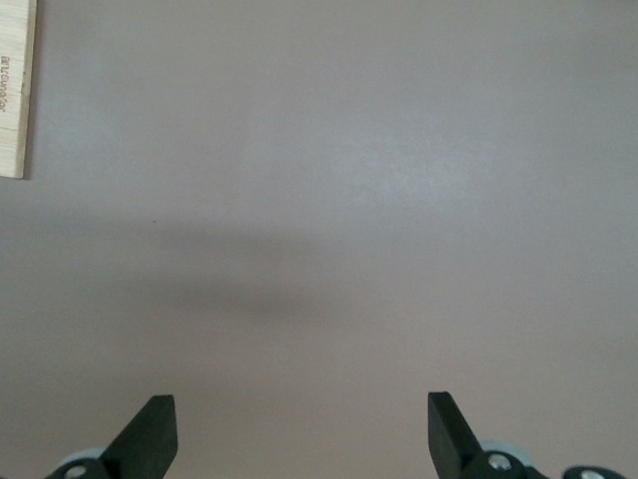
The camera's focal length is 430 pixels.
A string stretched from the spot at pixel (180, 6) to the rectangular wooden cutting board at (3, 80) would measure 24.9 cm.
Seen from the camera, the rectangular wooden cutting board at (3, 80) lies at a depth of 56.6 cm.
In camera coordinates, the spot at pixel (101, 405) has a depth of 63.1 cm.
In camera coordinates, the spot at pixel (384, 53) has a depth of 56.6 cm.
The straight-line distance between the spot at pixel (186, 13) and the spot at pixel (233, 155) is 19.5 cm.
